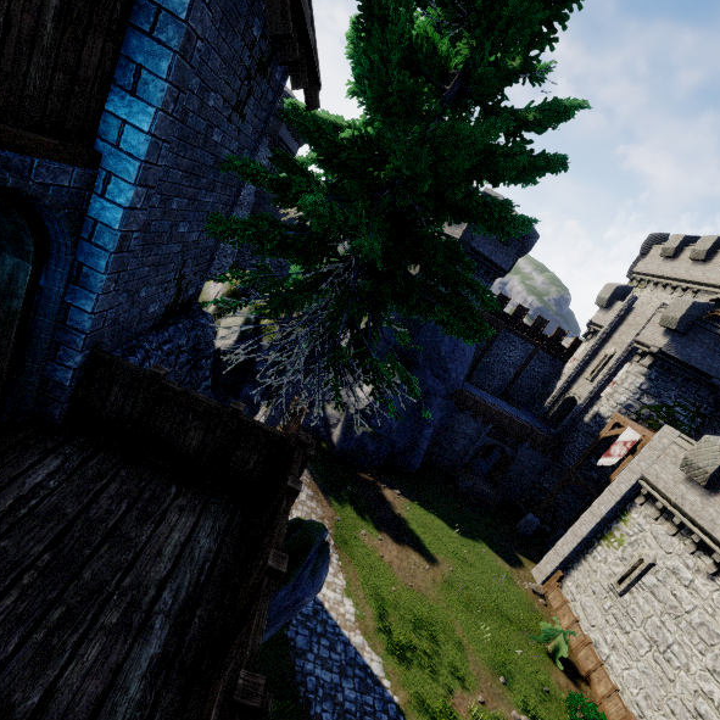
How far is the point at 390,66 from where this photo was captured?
5.65m

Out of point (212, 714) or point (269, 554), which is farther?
point (269, 554)

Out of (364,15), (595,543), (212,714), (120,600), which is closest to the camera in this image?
(212,714)

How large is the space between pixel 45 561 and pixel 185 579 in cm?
121

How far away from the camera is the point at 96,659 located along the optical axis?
297 centimetres

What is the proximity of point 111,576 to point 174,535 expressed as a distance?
0.73 metres

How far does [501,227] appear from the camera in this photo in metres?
6.31

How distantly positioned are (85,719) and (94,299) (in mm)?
3625

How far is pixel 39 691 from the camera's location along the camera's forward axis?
8.74 feet

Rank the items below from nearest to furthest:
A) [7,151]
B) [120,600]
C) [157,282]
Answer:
1. [7,151]
2. [120,600]
3. [157,282]

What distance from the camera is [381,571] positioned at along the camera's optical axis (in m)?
16.6

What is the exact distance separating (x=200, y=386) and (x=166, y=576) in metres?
6.59

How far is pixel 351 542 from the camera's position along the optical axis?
56.1 feet

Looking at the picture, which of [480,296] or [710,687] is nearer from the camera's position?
[480,296]

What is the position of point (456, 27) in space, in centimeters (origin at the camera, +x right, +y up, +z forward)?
(161, 553, 665)

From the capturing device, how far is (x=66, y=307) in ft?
13.7

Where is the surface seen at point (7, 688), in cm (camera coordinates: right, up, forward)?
(-241, -226, 260)

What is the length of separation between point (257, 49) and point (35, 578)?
7276 mm

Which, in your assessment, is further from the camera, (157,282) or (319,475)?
(319,475)

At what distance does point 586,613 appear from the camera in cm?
1871

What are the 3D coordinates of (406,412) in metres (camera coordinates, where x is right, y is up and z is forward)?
(2.88, -3.31, 24.16)

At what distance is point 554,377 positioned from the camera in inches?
1319

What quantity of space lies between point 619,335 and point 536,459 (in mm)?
10704
